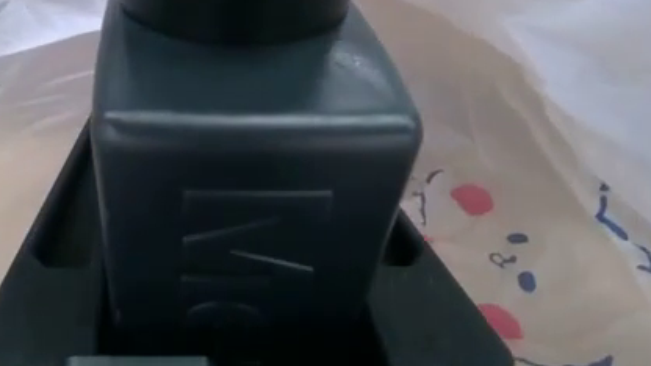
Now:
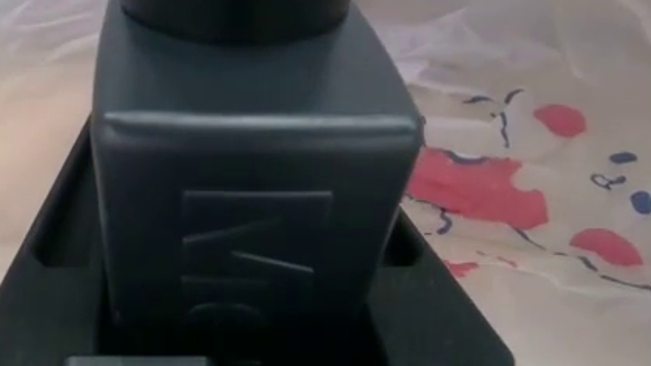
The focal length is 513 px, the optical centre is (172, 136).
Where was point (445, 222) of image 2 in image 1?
hidden
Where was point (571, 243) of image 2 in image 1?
hidden
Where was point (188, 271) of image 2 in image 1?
on the gripper
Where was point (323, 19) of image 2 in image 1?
on the gripper
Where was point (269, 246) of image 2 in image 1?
on the gripper
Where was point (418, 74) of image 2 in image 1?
hidden
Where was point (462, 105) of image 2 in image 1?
hidden
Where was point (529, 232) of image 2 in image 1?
hidden
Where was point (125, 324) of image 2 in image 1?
on the gripper
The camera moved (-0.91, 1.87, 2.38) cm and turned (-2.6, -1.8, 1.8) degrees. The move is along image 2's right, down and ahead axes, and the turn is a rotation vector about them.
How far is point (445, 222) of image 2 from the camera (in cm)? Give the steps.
In image 1: hidden, so can't triangulate
Depth ≈ 15.4 cm
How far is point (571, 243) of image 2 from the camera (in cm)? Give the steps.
In image 1: hidden, so can't triangulate
Depth ≈ 14.6 cm
